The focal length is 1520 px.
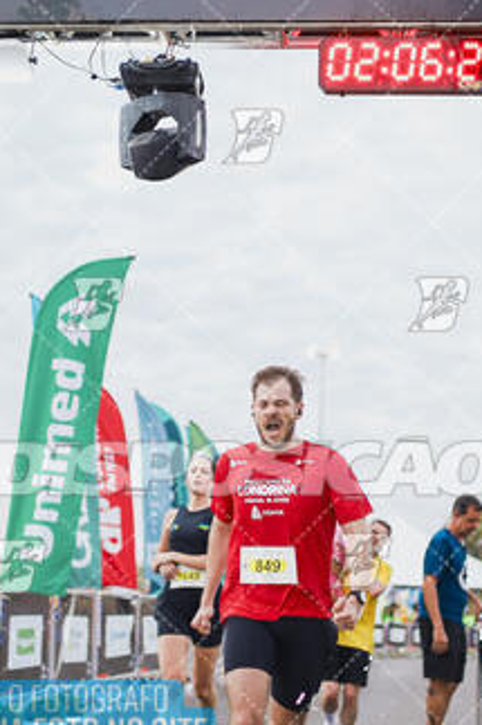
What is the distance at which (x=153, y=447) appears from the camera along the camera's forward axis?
2374 centimetres

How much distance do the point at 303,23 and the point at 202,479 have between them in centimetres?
310

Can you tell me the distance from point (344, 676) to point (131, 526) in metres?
7.31

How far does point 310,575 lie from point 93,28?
538 centimetres

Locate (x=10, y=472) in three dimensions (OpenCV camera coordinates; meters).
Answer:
(-2.20, 1.05, 14.54)

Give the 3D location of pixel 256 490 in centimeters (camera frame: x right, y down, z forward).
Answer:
(7, 53, 636)

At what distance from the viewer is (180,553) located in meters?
9.85

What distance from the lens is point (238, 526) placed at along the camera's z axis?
6367mm

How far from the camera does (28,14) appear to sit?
10441 millimetres

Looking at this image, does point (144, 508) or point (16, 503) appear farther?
point (144, 508)

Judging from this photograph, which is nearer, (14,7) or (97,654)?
(14,7)

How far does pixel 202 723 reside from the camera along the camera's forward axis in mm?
10662

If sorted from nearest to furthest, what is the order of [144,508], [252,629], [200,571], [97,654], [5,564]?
[252,629] < [200,571] < [5,564] < [97,654] < [144,508]

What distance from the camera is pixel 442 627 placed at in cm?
1096

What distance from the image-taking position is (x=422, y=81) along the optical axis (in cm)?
1009

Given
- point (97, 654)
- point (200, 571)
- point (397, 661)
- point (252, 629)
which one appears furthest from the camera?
point (397, 661)

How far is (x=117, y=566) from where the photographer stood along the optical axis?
60.1ft

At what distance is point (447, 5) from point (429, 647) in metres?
4.54

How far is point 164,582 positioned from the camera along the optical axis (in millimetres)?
10026

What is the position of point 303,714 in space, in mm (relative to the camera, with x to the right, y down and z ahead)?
(261, 1465, 6359)

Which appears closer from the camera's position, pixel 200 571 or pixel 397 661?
pixel 200 571

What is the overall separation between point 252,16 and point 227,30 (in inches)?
11.5

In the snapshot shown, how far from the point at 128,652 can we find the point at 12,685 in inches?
291
